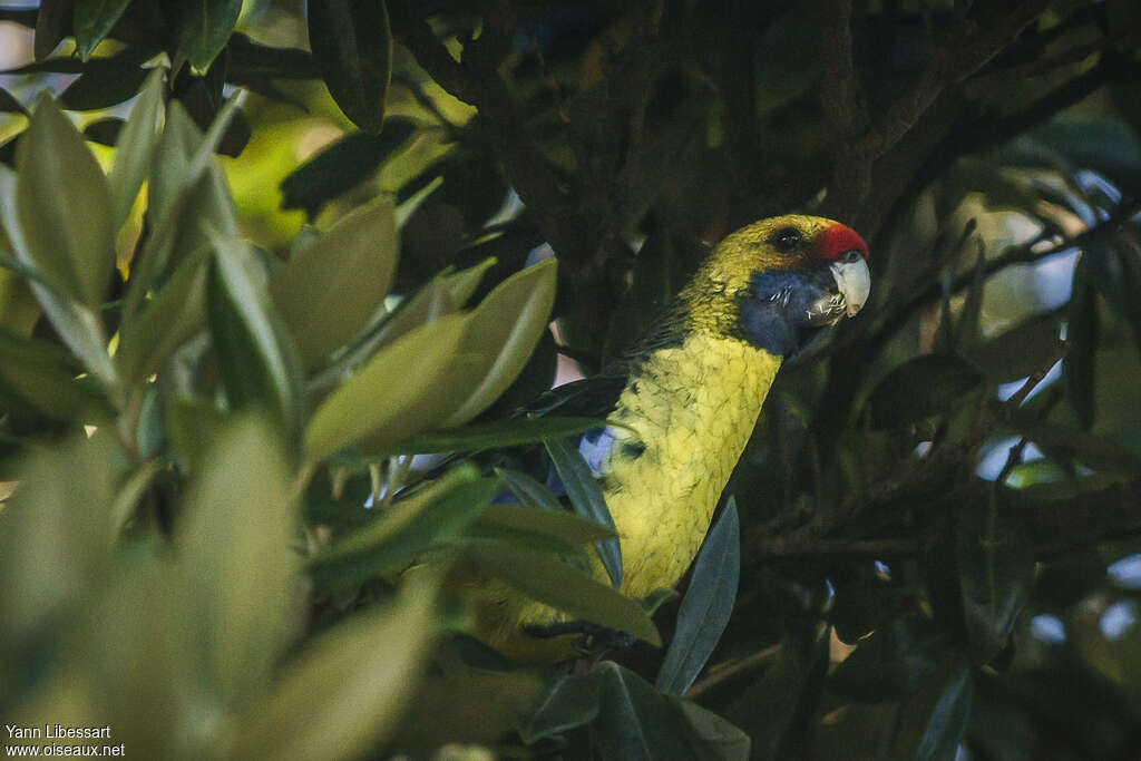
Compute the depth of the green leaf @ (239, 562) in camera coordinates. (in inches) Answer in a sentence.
The green leaf @ (239, 562) is at a depth of 14 inches.
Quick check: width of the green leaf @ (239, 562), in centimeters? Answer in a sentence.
Edge to edge, the green leaf @ (239, 562) spans 3 centimeters.
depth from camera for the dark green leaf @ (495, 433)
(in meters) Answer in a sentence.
The dark green leaf @ (495, 433) is at a depth of 0.44 meters.
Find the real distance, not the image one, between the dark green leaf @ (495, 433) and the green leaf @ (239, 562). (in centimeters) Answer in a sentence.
The distance from the dark green leaf @ (495, 433) to the green leaf @ (239, 562) is 10 centimeters.
